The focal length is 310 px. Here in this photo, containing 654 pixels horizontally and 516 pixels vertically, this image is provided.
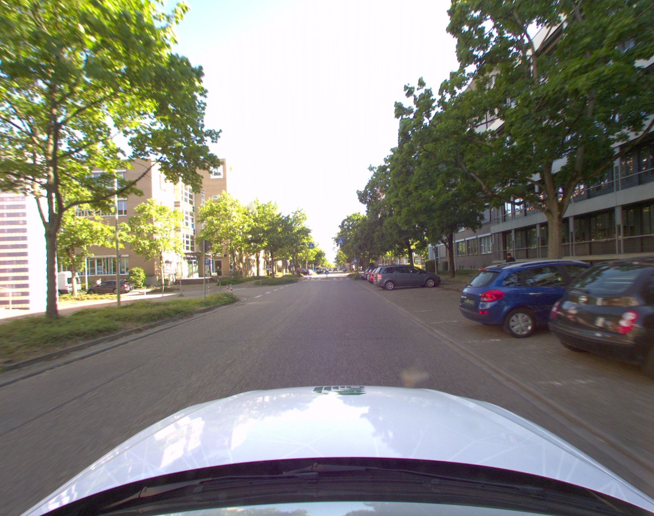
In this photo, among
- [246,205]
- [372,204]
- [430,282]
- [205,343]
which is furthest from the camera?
[246,205]

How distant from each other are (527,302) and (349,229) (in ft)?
190

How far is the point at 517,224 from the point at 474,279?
26.8 m

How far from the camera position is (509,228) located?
30597 millimetres

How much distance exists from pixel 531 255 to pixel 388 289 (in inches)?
709

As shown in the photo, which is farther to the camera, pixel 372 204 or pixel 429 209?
pixel 372 204

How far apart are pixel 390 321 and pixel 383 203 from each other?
79.9 ft

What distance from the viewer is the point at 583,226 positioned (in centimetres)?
2291

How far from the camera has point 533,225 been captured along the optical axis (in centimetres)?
2845

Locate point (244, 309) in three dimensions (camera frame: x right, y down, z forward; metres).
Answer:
(-3.60, 2.22, 13.66)

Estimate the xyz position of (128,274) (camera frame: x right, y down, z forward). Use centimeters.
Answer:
(-2349, 201, 3766)

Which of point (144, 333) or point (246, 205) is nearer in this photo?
point (144, 333)

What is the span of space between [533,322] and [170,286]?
1579 inches

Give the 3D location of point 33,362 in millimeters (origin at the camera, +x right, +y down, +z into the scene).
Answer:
(-5403, 1913, 5845)

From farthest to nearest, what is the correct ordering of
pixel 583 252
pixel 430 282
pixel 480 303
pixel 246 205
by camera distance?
1. pixel 246 205
2. pixel 583 252
3. pixel 430 282
4. pixel 480 303

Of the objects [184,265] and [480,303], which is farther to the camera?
[184,265]

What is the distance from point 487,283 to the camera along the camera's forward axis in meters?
6.54

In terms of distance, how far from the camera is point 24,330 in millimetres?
7455

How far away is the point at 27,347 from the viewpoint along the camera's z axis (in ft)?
21.7

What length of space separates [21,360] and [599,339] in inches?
380

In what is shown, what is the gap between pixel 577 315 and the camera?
441 cm

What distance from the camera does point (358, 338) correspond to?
22.5 ft

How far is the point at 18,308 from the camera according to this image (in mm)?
16814
